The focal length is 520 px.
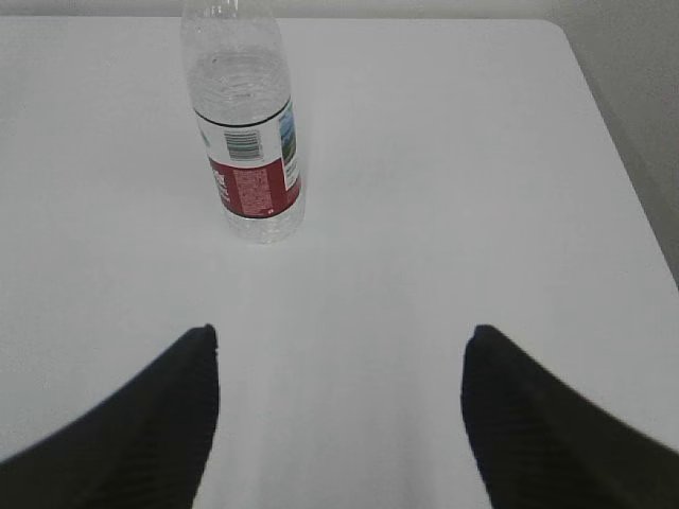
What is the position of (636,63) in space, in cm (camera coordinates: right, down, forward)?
(36.4, -21.3, 65.0)

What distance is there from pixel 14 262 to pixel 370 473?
309 millimetres

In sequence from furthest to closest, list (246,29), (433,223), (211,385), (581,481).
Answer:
(433,223) > (246,29) > (211,385) > (581,481)

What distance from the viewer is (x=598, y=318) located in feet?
1.219

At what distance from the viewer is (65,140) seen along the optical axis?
486mm

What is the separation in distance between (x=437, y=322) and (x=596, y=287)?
0.124 m

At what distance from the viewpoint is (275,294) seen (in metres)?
0.385

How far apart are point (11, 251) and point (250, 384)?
0.741 feet

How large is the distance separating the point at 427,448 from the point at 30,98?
493 millimetres

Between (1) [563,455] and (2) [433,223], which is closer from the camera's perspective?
(1) [563,455]

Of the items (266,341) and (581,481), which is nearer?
(581,481)

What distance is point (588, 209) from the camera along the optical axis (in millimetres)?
434

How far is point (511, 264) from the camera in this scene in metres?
0.400

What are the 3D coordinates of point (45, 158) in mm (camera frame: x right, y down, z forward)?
(-267, -69, 472)

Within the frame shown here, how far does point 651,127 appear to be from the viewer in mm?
712

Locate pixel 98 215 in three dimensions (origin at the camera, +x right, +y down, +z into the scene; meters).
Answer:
(-0.201, -0.016, 0.432)

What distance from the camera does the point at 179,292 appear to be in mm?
387

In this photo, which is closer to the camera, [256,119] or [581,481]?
[581,481]

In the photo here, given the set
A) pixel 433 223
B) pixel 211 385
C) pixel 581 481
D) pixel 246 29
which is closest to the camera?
pixel 581 481

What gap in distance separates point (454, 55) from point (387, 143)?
0.160 m

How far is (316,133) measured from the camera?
49.4cm

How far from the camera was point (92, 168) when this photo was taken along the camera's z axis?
46.5 centimetres

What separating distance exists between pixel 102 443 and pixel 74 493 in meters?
0.010
